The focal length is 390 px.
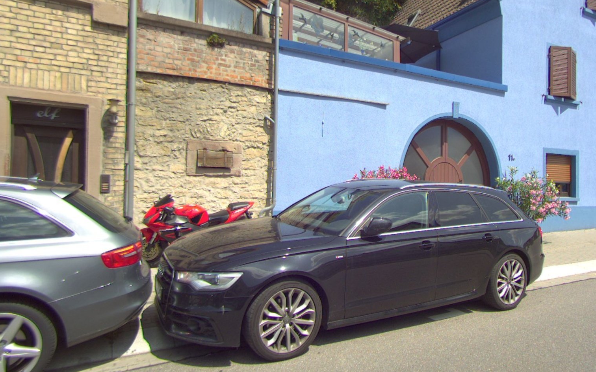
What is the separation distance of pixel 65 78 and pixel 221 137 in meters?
2.46

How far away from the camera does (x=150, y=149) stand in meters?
6.77

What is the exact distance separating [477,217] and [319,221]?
6.46ft

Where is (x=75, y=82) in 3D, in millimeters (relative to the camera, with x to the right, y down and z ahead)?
(-3166, -1425, 5742)

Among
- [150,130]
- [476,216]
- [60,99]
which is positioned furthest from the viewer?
[150,130]

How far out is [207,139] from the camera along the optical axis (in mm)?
7054

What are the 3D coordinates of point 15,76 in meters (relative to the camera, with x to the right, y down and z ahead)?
(-3.83, -1.44, 5.53)

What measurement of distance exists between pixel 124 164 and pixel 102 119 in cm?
73

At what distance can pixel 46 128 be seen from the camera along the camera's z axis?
19.2 ft

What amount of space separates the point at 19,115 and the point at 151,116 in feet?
5.75

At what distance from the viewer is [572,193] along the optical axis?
1168 cm

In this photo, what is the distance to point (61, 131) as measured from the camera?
5.93 m

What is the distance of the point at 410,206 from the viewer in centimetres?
442

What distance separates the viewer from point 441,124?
985cm

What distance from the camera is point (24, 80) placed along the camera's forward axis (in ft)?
18.2

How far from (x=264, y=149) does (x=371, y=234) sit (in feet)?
13.7

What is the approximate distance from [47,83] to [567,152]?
1330 cm

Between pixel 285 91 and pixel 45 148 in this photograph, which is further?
pixel 285 91

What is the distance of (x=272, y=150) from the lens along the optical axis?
7.45m

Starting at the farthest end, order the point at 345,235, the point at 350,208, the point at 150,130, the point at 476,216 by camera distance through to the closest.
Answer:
1. the point at 150,130
2. the point at 350,208
3. the point at 476,216
4. the point at 345,235

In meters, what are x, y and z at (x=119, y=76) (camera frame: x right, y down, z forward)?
(-2.71, -1.61, 6.10)

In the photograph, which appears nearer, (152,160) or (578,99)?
(152,160)
